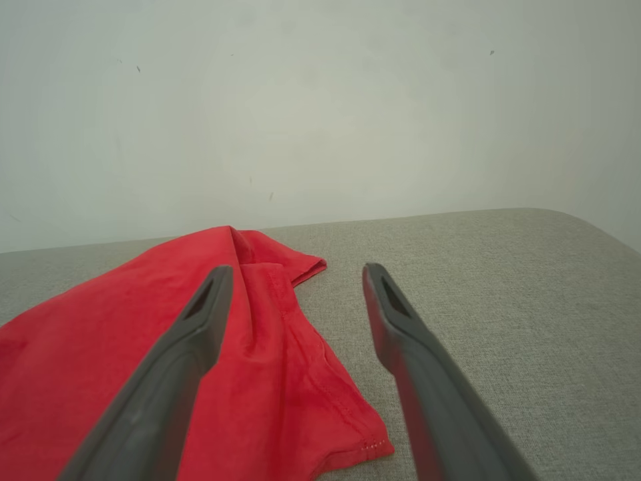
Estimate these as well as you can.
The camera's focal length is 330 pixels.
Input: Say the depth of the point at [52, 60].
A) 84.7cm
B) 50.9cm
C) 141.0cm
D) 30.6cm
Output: B
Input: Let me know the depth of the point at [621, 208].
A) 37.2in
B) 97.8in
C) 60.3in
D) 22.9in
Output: D
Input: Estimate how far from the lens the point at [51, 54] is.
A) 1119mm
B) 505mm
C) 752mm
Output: B
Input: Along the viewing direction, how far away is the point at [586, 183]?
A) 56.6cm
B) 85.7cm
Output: A
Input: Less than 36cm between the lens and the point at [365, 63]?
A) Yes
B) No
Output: B
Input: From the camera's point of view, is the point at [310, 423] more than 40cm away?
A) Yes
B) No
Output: B
